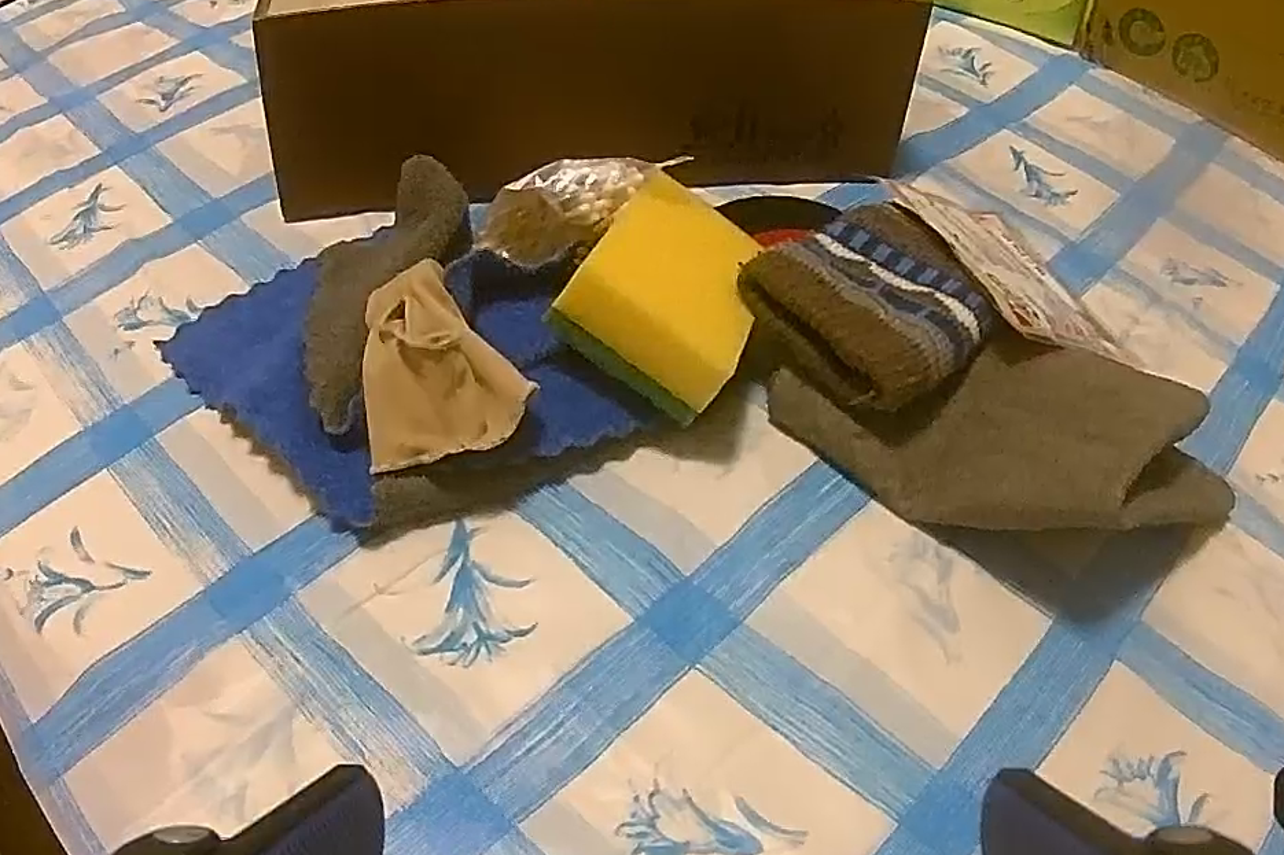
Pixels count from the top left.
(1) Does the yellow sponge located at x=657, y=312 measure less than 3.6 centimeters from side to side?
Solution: no
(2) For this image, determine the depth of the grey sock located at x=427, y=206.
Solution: approx. 45.1 centimeters
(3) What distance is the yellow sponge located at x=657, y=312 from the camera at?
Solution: approx. 37.5 centimeters
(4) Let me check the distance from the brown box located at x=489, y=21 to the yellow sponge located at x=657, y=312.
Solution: approx. 18.8 centimeters
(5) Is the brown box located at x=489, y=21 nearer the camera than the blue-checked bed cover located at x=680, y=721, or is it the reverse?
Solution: the blue-checked bed cover
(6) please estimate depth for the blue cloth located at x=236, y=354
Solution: approx. 42.4 centimeters
